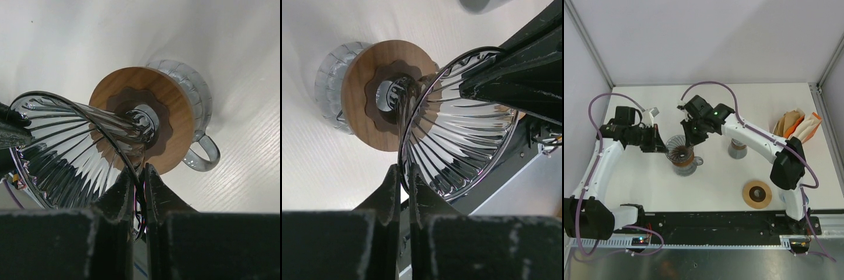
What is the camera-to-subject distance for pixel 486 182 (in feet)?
1.650

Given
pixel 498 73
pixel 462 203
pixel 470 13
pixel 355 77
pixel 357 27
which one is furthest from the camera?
pixel 462 203

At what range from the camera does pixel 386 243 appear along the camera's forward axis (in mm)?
46

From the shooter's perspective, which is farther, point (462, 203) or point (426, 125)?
point (462, 203)

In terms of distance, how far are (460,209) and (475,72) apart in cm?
36.7

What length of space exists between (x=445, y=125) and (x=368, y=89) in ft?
0.231

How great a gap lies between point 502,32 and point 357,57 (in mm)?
329

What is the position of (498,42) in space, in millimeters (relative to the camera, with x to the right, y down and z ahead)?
(134, -174, 420)

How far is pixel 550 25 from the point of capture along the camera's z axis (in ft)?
0.399

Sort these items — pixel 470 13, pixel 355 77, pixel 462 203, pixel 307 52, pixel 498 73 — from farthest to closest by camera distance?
pixel 462 203
pixel 470 13
pixel 307 52
pixel 355 77
pixel 498 73

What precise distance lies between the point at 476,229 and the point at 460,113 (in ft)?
0.546

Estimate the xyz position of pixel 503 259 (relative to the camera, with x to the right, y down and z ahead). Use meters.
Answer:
(0.010, 0.015, 0.029)

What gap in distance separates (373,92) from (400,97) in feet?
0.078

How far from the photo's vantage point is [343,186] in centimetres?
31.4

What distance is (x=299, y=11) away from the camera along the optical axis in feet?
0.763

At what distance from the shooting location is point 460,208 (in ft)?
1.548

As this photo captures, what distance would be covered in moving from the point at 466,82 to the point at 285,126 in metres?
0.205

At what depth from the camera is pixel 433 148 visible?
192mm

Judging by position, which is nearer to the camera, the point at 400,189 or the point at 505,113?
the point at 400,189

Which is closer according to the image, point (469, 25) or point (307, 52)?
point (307, 52)

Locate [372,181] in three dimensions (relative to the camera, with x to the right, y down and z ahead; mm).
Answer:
(-73, 60, 340)

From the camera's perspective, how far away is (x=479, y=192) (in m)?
0.497

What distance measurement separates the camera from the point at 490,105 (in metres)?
0.189
